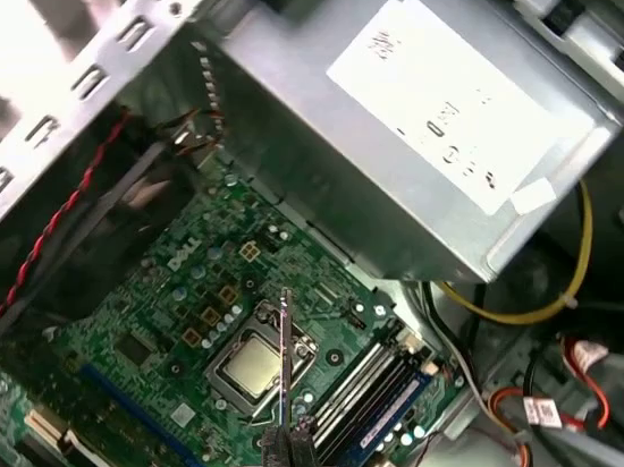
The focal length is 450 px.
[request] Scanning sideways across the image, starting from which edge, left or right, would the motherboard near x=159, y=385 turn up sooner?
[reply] Left.
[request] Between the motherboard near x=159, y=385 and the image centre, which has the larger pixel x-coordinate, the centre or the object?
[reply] The centre.
